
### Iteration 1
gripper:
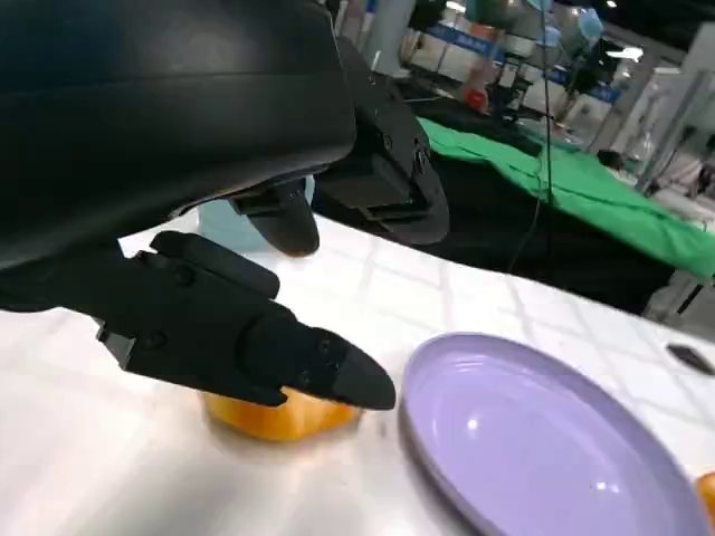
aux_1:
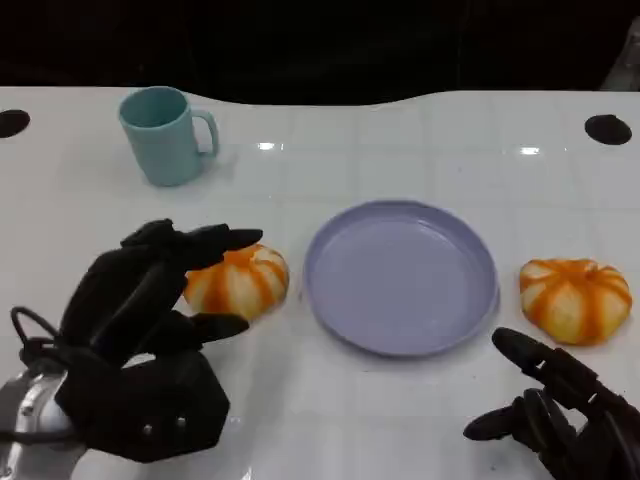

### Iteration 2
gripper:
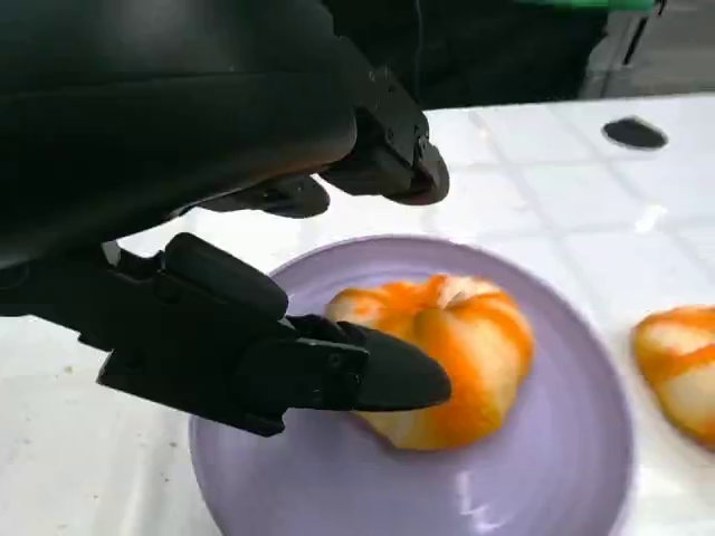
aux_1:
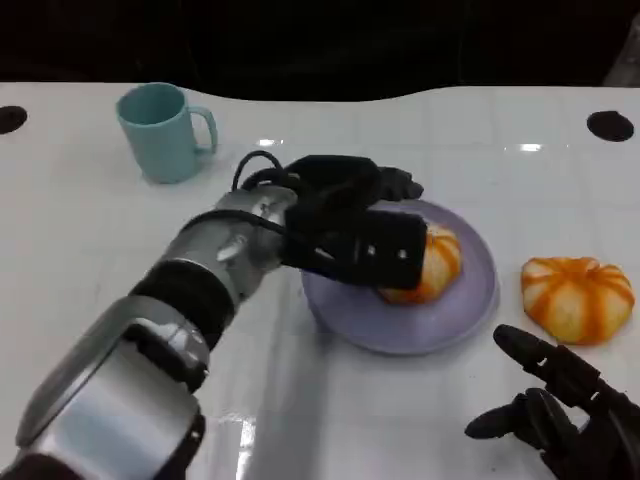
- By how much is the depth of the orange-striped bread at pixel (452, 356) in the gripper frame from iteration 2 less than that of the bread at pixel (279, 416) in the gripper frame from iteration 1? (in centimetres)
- 6.3 cm.
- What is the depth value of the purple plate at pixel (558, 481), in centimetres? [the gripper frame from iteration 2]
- 19.1 cm.
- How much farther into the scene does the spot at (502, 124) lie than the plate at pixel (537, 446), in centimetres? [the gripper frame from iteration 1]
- 85.7 cm.
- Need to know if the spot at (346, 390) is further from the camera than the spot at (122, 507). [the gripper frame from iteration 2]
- No.
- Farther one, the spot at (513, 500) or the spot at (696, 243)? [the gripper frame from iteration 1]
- The spot at (696, 243).
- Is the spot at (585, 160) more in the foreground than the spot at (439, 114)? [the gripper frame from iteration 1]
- No.
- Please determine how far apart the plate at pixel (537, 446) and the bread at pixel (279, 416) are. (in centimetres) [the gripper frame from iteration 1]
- 18.7 cm.
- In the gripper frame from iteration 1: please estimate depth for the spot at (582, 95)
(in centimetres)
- 628.8 cm.
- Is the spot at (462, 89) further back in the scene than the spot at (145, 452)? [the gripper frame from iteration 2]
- Yes.
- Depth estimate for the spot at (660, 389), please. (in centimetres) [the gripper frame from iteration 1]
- 44.9 cm.
